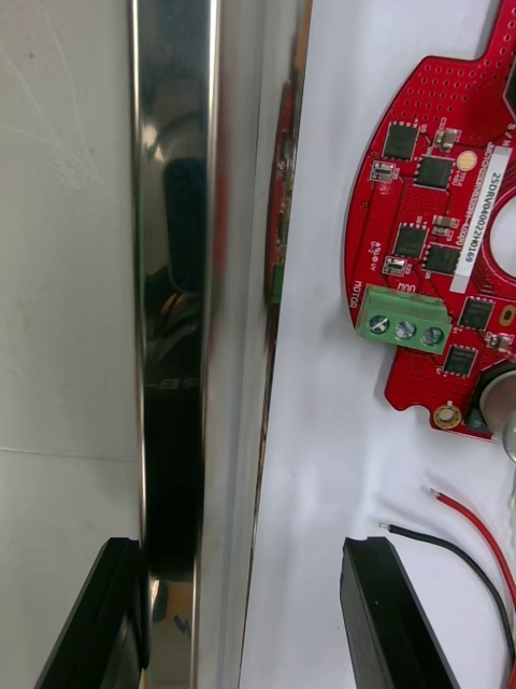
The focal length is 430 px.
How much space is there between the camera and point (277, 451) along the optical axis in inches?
4.16

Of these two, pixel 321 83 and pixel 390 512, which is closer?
pixel 321 83

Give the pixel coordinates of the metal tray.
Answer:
(173, 268)

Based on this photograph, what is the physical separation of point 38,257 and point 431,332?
82 mm

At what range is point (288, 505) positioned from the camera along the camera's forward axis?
111 mm

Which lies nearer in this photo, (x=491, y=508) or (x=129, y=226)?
(x=129, y=226)

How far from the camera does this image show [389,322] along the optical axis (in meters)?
0.08

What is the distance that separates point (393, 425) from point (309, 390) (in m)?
0.02

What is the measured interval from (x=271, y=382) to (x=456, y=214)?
0.171 feet

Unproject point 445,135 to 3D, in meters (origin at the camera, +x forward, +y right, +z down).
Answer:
(0.078, 0.037, -0.039)

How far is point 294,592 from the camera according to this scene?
12.2 cm

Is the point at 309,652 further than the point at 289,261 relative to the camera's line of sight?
Yes

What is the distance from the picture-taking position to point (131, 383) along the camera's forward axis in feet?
0.33

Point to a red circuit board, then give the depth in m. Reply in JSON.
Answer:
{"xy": [431, 248], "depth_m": 0.085}

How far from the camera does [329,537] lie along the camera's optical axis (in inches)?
4.51

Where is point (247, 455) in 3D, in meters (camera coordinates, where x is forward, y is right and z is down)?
(0.103, 0.000, 0.027)

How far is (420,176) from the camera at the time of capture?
81 mm

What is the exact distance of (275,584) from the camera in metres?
0.12

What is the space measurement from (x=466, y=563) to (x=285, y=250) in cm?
10.1
